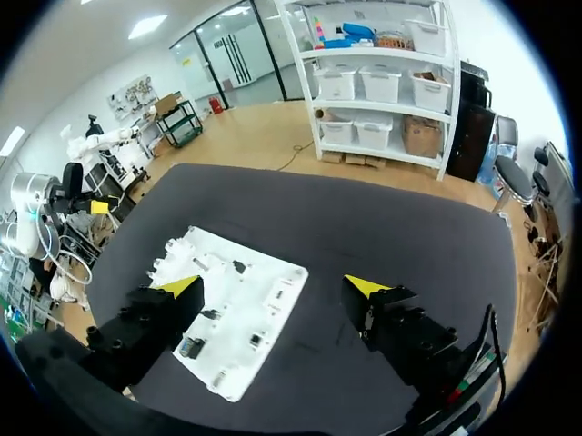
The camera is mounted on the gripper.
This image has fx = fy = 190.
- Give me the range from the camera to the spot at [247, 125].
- 8.2 feet
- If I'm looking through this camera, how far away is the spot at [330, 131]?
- 4.5 feet
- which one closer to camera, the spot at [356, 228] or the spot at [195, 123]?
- The spot at [356, 228]
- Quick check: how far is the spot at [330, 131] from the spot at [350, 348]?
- 4.8 feet
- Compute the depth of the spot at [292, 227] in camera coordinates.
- 1.2 feet
